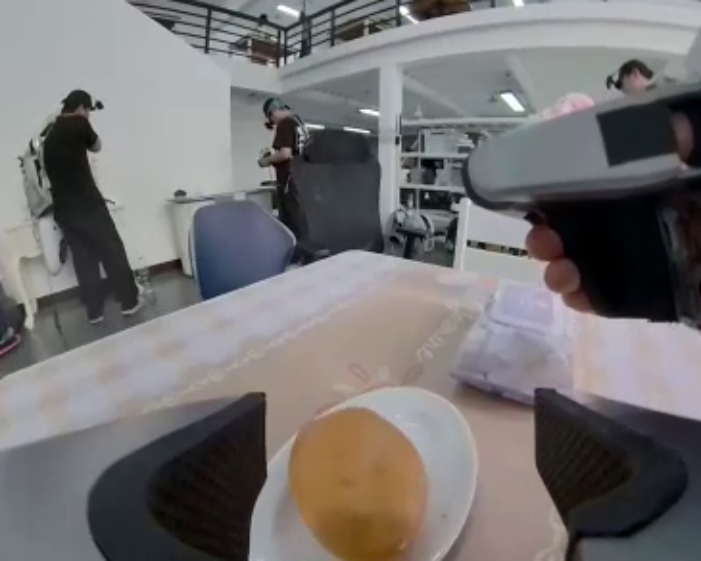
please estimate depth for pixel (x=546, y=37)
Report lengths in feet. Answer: 6.1
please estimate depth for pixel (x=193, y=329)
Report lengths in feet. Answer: 1.1
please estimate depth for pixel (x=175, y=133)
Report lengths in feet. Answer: 7.6
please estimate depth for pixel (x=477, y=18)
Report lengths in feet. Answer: 7.0
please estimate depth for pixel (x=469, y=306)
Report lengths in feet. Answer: 1.2
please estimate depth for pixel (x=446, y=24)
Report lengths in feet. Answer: 7.7
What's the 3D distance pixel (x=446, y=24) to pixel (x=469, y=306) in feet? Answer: 11.5
